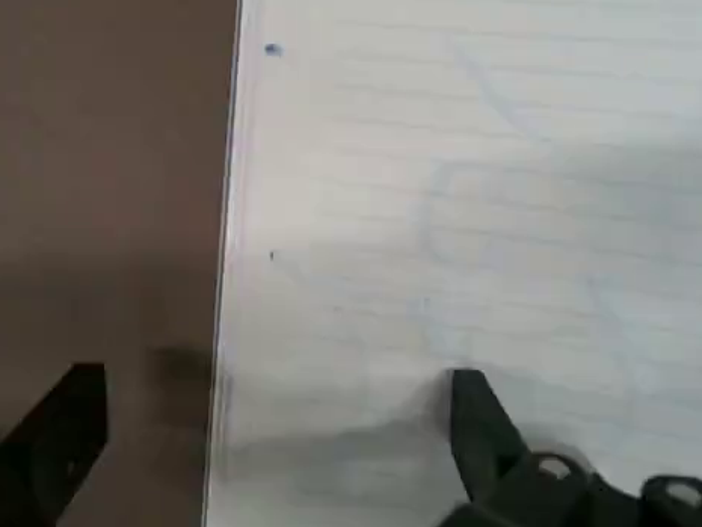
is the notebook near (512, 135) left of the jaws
nope
